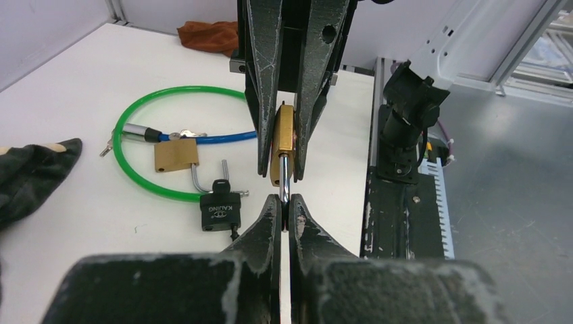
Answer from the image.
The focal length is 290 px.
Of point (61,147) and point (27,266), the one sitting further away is point (61,147).
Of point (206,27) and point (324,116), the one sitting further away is point (206,27).
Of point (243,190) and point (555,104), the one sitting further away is point (555,104).
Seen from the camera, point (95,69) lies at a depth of 622 millimeters.
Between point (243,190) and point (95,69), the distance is 457 millimeters.
